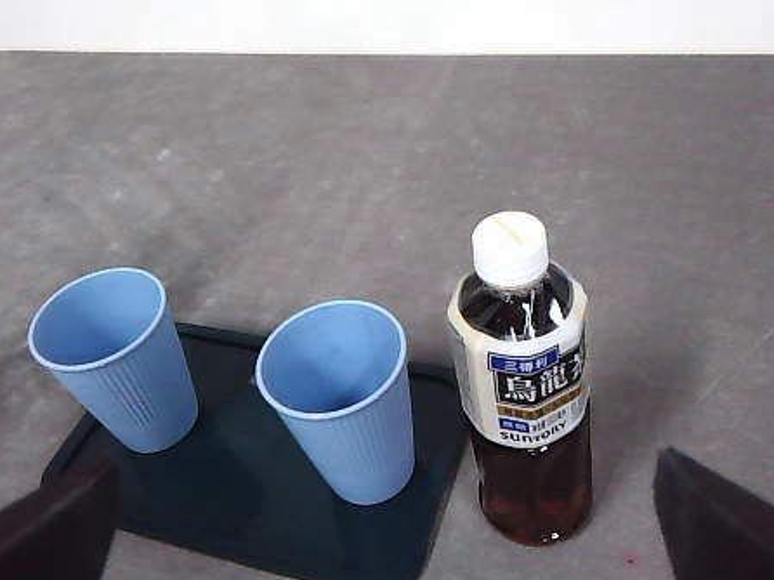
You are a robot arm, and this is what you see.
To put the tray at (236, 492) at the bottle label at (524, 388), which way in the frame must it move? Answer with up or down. up
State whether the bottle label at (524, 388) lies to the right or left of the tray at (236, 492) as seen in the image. right
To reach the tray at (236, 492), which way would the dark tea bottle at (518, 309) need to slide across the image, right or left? left
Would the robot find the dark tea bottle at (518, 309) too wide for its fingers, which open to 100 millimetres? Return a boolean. false
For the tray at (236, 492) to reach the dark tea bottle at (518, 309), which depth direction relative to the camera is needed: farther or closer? closer
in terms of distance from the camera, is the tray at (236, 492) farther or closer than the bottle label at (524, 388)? farther
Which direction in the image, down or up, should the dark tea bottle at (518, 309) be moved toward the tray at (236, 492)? down
